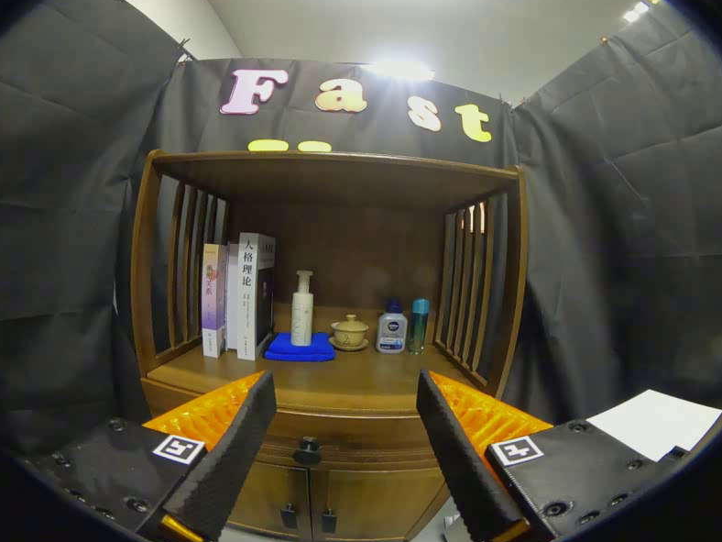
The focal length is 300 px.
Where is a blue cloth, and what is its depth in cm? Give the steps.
Position in the image: (284, 351)
Endpoints: (269, 346), (331, 346)
Size in pixels = 331 - 269 = 62 px
Actual size: about 11.8 cm
Distance = focal length * actual size / size in pixels = 300 * 11.8 / 62 = 57.1 cm
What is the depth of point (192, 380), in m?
0.378
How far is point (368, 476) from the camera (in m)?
0.330
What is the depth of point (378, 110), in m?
1.180
